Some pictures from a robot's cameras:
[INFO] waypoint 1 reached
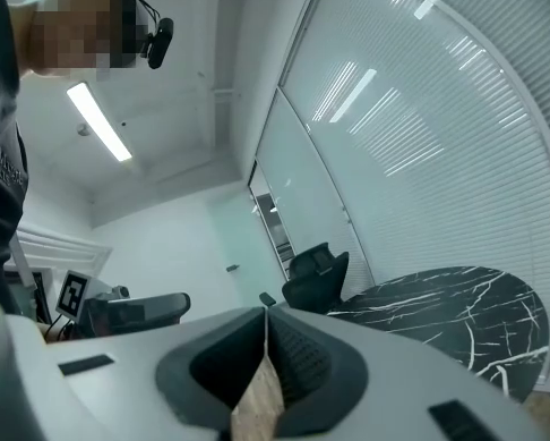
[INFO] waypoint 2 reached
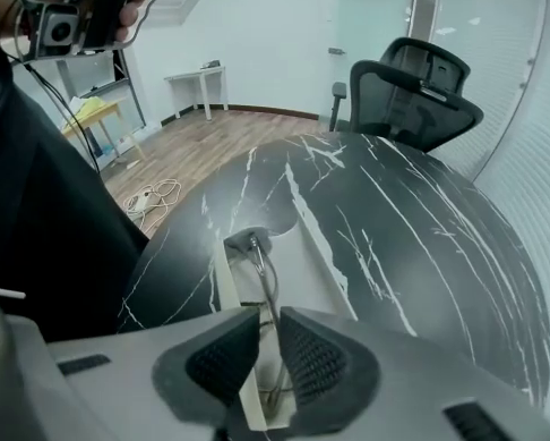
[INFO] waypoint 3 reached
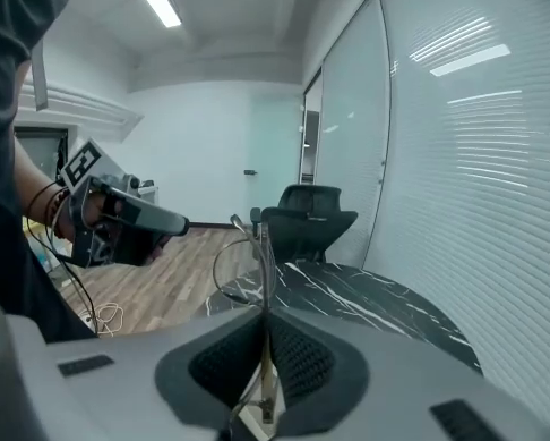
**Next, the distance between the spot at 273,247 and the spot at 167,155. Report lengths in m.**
2.57 metres

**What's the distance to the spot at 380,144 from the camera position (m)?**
0.82 metres

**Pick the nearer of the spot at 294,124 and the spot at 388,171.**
The spot at 388,171

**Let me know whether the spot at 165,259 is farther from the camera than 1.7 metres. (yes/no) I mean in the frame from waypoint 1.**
Yes

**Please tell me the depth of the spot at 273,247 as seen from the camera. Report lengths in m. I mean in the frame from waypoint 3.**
1.06 metres

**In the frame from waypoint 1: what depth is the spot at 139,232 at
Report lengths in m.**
2.45 metres

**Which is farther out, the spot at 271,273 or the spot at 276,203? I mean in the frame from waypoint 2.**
The spot at 276,203

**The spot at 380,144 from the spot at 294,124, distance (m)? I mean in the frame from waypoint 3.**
2.12 metres

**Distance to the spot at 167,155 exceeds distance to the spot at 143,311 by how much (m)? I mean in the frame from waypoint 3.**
1.39 metres

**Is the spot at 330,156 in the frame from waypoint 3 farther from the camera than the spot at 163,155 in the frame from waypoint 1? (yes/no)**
No

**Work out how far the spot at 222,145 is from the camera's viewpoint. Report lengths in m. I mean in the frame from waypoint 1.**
3.45 metres

